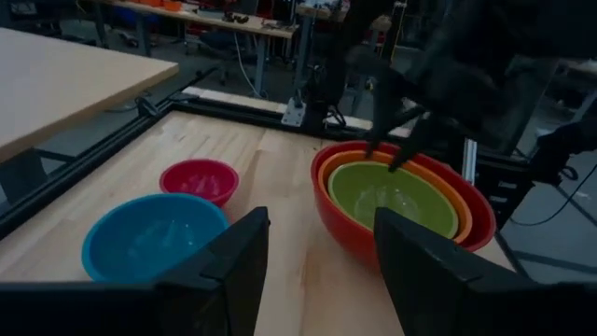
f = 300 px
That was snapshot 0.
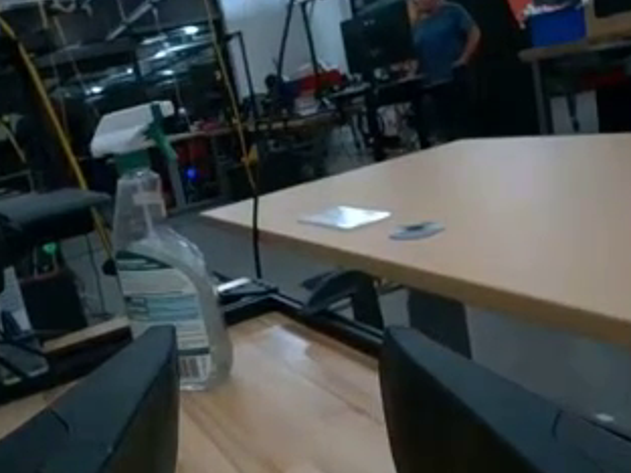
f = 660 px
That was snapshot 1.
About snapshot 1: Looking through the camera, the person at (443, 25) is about 392.7 cm away.
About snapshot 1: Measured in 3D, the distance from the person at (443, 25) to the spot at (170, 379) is 409.5 cm.
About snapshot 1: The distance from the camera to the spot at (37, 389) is 67.5 cm.
